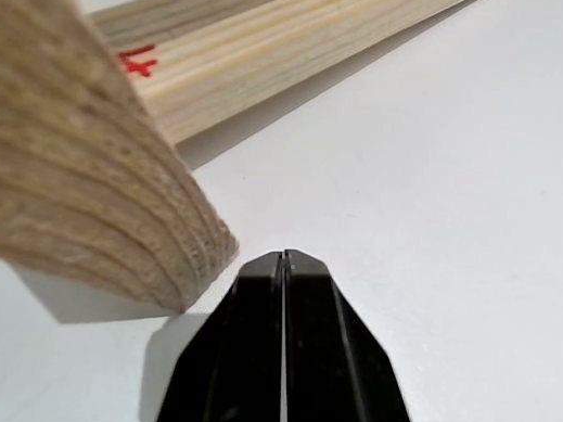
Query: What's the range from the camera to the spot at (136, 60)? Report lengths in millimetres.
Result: 105 mm or so.
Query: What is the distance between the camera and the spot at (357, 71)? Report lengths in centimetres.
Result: Close to 15.5 cm.
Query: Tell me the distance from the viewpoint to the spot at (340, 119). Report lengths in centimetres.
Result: 14.0 cm, roughly.
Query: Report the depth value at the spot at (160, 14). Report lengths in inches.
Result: Depth: 5.0 in.
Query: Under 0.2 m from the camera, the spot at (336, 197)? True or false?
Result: True.
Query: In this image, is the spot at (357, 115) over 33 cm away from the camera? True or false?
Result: False.
